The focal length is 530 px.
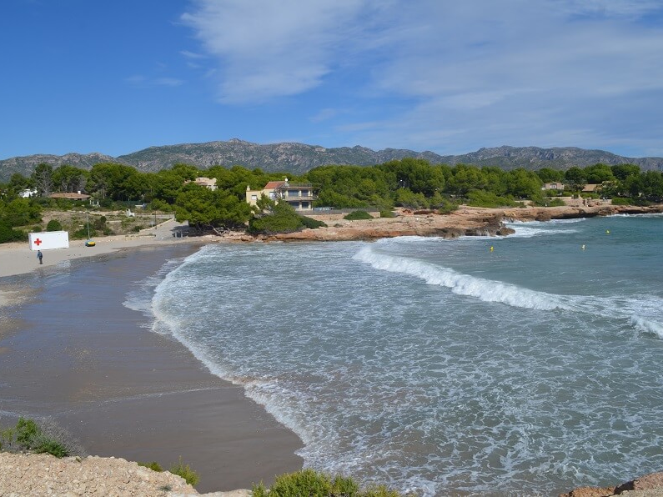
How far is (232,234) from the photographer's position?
48162 millimetres

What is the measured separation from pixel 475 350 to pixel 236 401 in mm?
5810

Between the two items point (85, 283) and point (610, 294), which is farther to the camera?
point (85, 283)

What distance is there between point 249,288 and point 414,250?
51.5 ft

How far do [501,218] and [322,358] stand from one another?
52.1m

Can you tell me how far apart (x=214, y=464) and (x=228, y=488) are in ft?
2.60

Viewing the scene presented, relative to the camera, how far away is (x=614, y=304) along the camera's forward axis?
53.8 ft

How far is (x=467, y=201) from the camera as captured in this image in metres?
76.0

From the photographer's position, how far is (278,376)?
1125 cm

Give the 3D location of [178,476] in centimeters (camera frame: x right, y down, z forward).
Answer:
(-187, 279, 641)

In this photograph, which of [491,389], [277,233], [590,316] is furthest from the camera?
[277,233]

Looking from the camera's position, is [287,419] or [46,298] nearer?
[287,419]

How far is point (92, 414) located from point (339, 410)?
4.37m

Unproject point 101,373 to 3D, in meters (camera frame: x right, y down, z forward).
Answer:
(-5.08, 2.75, 11.56)

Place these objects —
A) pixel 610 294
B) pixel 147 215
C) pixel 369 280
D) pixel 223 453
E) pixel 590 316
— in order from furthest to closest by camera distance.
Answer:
pixel 147 215
pixel 369 280
pixel 610 294
pixel 590 316
pixel 223 453

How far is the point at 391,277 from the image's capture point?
24.0 metres

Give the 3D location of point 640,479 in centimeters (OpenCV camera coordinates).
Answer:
(333, 249, 572)

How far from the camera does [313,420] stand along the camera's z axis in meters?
9.00

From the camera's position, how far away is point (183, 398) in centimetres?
1009

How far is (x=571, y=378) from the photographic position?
10.5 metres

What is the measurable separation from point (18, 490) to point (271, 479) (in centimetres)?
299

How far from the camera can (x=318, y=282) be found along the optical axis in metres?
23.1

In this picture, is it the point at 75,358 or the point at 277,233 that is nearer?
the point at 75,358
